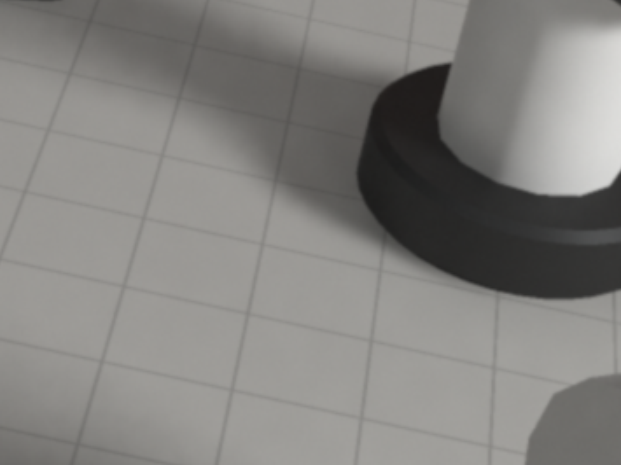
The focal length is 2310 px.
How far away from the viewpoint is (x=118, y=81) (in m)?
1.017

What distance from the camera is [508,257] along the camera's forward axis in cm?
92.7

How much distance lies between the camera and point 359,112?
1.036 m

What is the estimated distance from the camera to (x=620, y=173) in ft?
3.178

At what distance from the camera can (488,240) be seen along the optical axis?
3.035ft
